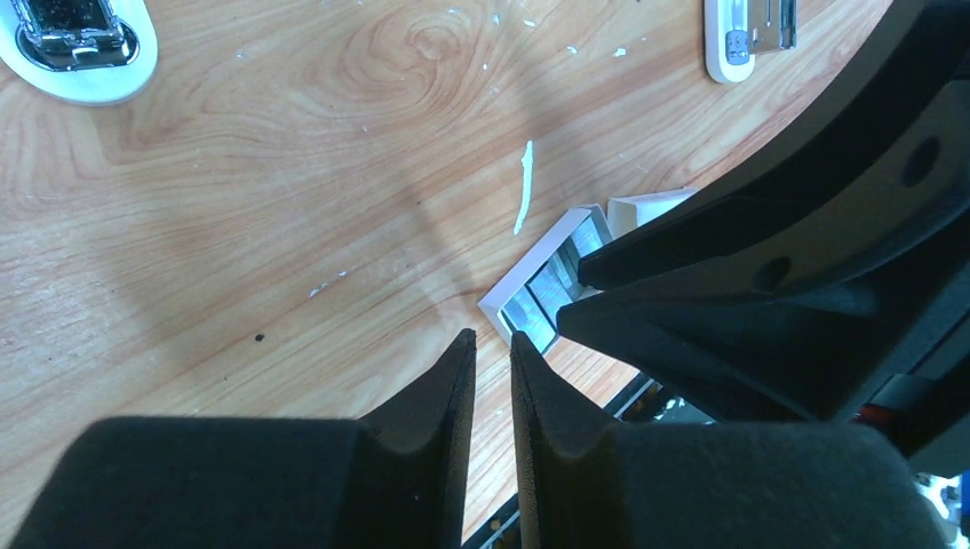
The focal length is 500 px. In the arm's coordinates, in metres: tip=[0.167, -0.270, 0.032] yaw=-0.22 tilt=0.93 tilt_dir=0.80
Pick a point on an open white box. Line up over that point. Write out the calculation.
Open white box: at (526, 265)
Going straight down, the gripper lands at: (448, 324)
Offset right in the picture ~ 0.028 m
Offset up in the picture ~ 0.020 m
Picture right, in the arm's axes = (cos(yaw), sin(yaw)) = (cos(-0.22), sin(-0.22)) = (0.976, -0.218)
Picture up, in the arm's axes = (-sin(yaw), cos(yaw)) = (0.218, 0.976)
Move = offset right * picture right + offset up * picture up = 0.028 * (0.976, -0.218) + 0.020 * (0.218, 0.976) = (0.032, 0.013) m
Target = tip + move = (0.167, -0.270) + (0.032, 0.013) = (0.199, -0.257) m
Length of the move = sqrt(0.032**2 + 0.013**2) = 0.035 m
Lined up before moving (within 0.02 m)? 0.035 >= 0.02, so no
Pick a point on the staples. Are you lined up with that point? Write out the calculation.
Staples: at (547, 300)
Going straight down, the gripper lands at: (448, 324)
Offset right in the picture ~ 0.033 m
Offset up in the picture ~ 0.007 m
Picture right, in the arm's axes = (cos(yaw), sin(yaw)) = (cos(-0.22), sin(-0.22)) = (0.976, -0.218)
Picture up, in the arm's axes = (-sin(yaw), cos(yaw)) = (0.218, 0.976)
Move = offset right * picture right + offset up * picture up = 0.033 * (0.976, -0.218) + 0.007 * (0.218, 0.976) = (0.034, 0.000) m
Target = tip + move = (0.167, -0.270) + (0.034, 0.000) = (0.201, -0.270) m
Length of the move = sqrt(0.034**2 + 0.000**2) = 0.034 m
Lined up (within 0.02 m)? 0.034 >= 0.02, so no
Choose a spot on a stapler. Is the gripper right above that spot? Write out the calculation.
Stapler: at (74, 40)
Going straight down, the gripper lands at: (448, 324)
Offset right in the picture ~ -0.094 m
Offset up in the picture ~ 0.071 m
Picture right, in the arm's axes = (cos(yaw), sin(yaw)) = (cos(-0.22), sin(-0.22)) = (0.976, -0.218)
Picture up, in the arm's axes = (-sin(yaw), cos(yaw)) = (0.218, 0.976)
Move = offset right * picture right + offset up * picture up = -0.094 * (0.976, -0.218) + 0.071 * (0.218, 0.976) = (-0.076, 0.090) m
Target = tip + move = (0.167, -0.270) + (-0.076, 0.090) = (0.091, -0.180) m
Length of the move = sqrt((-0.076)**2 + 0.090**2) = 0.118 m
Lined up (within 0.02 m)? 0.118 >= 0.02, so no
